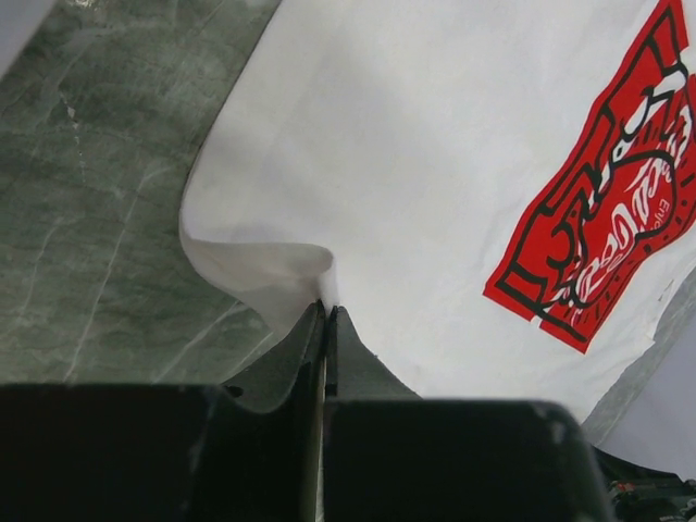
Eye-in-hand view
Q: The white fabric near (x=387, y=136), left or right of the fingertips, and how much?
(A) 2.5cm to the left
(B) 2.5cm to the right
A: (B) 2.5cm to the right
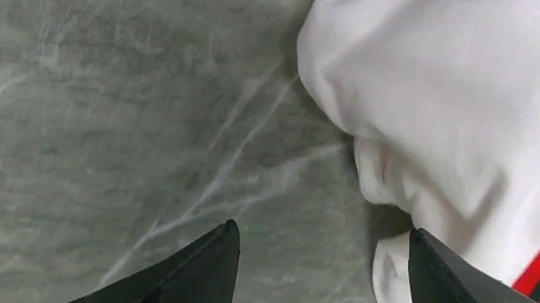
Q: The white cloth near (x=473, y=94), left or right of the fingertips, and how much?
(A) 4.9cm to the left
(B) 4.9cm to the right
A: (B) 4.9cm to the right
